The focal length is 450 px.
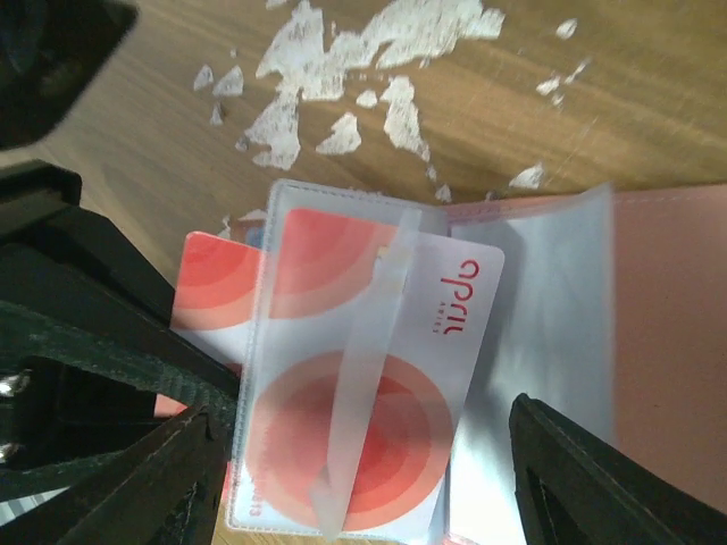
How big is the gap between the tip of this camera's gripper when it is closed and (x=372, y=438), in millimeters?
17

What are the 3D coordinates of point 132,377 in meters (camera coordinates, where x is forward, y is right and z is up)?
(0.102, -0.054, -0.024)

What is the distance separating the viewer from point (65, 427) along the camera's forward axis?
0.395ft

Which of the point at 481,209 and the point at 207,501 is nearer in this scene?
the point at 207,501

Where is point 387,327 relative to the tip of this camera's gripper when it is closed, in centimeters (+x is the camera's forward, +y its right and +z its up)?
(0.8, 0.5, 2.0)

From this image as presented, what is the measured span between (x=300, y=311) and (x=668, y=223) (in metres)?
0.093

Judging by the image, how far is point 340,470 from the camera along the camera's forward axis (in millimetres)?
111

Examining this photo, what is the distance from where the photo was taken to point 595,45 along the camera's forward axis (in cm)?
11.9

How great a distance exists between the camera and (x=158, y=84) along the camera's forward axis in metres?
0.206

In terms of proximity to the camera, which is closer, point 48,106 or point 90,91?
point 48,106

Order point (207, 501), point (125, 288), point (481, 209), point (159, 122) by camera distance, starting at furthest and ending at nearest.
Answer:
point (159, 122) → point (481, 209) → point (125, 288) → point (207, 501)

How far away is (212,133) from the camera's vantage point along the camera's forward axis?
187mm

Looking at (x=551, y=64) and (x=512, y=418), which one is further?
(x=551, y=64)

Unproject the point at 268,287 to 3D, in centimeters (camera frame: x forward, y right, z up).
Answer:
(10.0, -2.2, -0.3)

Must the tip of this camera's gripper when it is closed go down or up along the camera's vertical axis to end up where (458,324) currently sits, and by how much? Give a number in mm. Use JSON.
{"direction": "up", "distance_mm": 21}

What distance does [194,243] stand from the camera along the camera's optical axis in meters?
0.103

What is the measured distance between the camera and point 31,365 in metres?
0.101

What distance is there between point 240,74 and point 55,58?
3.85 inches

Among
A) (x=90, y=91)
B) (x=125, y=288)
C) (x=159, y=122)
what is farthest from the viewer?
(x=90, y=91)

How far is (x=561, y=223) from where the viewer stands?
116mm

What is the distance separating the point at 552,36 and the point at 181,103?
154 millimetres

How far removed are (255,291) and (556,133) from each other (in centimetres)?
9.2

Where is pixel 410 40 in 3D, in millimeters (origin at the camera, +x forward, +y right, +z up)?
(145, 15, 77)

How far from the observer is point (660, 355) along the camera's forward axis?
0.361 ft

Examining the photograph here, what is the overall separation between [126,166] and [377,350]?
17.7cm

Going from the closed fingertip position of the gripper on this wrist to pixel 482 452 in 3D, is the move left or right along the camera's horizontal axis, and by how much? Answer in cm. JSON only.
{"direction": "right", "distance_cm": 3.2}

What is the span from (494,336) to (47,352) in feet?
0.352
